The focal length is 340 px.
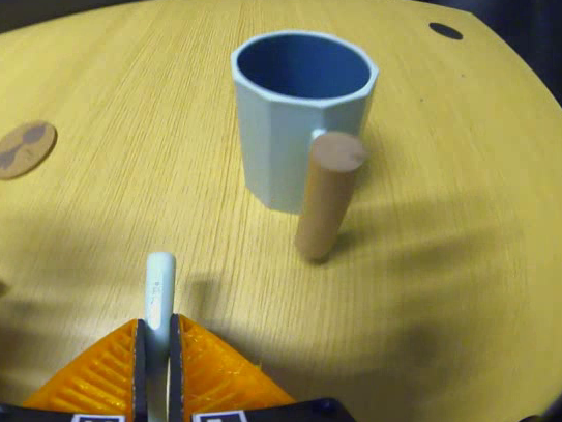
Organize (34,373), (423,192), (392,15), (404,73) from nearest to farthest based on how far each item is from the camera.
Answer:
(34,373) → (423,192) → (404,73) → (392,15)

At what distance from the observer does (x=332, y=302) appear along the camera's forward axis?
7.62 inches

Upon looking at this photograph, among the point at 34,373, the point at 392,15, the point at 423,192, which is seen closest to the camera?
the point at 34,373

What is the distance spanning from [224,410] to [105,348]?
0.06 m

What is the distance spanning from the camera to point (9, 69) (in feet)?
1.17

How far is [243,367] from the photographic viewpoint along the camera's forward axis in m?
0.11

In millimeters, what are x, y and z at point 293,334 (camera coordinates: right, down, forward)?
(12, 79, 182)

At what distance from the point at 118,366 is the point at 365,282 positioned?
15.1cm

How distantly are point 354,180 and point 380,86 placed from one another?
241 mm

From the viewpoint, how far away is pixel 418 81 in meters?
0.33

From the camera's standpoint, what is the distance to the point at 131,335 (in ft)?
0.39

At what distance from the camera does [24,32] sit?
441 mm

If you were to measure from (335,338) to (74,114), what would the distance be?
0.34 metres

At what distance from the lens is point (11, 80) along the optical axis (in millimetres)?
338

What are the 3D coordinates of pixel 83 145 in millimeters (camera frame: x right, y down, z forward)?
(-179, -69, 260)

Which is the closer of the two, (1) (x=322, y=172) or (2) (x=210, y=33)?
(1) (x=322, y=172)

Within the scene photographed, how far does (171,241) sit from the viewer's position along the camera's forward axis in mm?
210

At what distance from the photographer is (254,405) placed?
0.277 feet

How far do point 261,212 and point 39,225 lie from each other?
0.570 ft

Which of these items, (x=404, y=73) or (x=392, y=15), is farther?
(x=392, y=15)

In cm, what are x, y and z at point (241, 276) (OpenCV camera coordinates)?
(-2.2, 4.5, 20.0)

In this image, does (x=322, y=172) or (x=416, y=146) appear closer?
(x=322, y=172)

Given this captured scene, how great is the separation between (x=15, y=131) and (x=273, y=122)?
0.31 metres
